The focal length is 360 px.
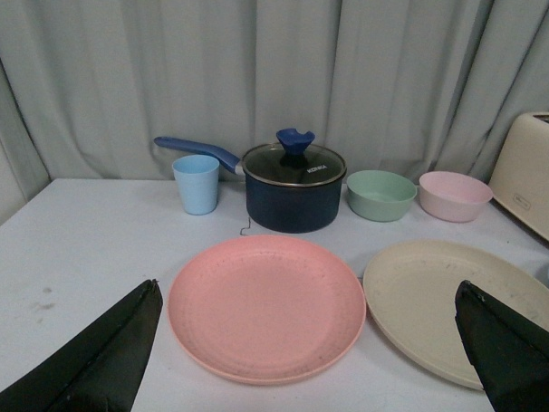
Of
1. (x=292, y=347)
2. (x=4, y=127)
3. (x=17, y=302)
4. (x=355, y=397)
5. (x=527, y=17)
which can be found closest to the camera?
(x=355, y=397)

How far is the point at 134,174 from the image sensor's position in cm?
67.7

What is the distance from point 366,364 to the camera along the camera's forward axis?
37.5 centimetres

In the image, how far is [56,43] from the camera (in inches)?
21.44

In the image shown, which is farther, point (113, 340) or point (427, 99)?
point (427, 99)

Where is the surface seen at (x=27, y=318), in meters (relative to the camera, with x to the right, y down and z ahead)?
(-0.289, 0.131, 0.413)

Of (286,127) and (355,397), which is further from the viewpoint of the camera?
(286,127)

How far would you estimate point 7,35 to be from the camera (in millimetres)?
529

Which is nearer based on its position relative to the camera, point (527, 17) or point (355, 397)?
point (355, 397)

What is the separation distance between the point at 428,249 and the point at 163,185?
1.589ft

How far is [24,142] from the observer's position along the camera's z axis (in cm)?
61.5

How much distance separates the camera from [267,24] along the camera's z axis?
52.9cm

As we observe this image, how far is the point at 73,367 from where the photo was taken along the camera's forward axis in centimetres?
6.6

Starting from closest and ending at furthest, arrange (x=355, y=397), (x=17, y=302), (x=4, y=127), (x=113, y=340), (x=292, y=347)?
(x=113, y=340) < (x=355, y=397) < (x=292, y=347) < (x=17, y=302) < (x=4, y=127)

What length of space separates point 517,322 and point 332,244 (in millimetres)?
478

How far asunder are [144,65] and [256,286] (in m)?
0.39

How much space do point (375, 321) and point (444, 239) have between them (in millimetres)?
231

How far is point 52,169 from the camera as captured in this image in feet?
2.19

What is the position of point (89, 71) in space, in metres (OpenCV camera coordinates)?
(-0.297, -0.215, 0.570)

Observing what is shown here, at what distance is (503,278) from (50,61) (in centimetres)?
72.7

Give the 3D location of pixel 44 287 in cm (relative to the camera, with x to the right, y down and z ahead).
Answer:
(-29.7, 10.5, 45.7)

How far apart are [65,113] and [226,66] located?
0.29 metres

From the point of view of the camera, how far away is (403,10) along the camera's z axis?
517 millimetres
